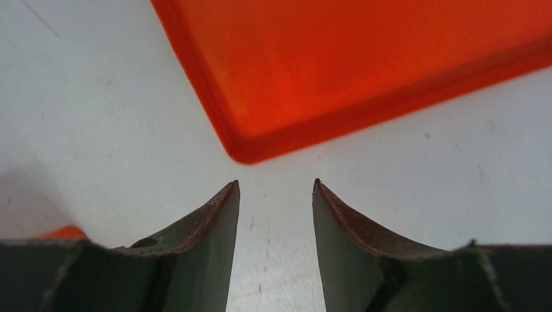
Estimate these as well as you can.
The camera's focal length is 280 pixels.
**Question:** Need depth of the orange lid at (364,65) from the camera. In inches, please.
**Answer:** 6.8

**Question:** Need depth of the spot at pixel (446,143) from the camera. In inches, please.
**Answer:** 7.2

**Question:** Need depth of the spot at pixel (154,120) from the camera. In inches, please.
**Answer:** 7.8

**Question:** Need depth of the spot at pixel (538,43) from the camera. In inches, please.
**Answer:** 6.3

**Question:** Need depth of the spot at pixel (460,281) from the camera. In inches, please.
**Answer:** 1.4

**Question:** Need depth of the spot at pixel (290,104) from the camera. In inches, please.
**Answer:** 7.3

